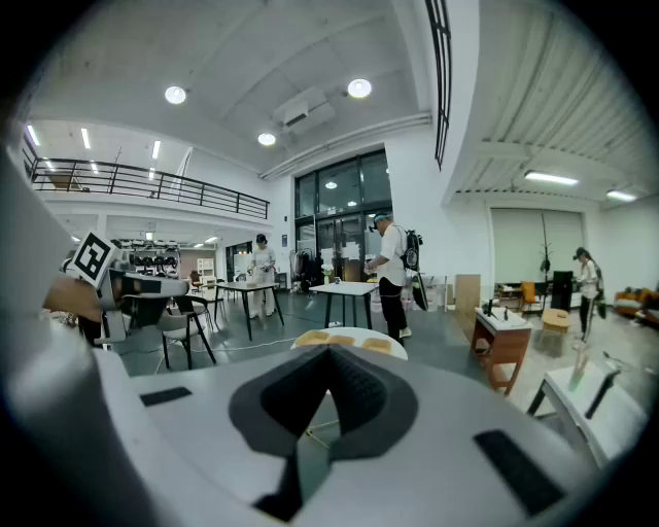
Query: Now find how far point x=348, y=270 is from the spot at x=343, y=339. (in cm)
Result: Point x=348, y=270 lies at a distance from the spot at x=343, y=339 of about 404 centimetres.
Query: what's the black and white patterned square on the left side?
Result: It's a printed fiducial marker, like an ArUco or AprilTag.
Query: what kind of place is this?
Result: a big open indoor workspace or studio
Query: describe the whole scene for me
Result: A fisheye view of a large, high-ceilinged indoor space with white walls, a railed upper level and tall dark-framed glass doors. Three people wearing headgear are standing at different spots around the room, among tables and chairs. A dark gripper is in the foreground at the bottom.
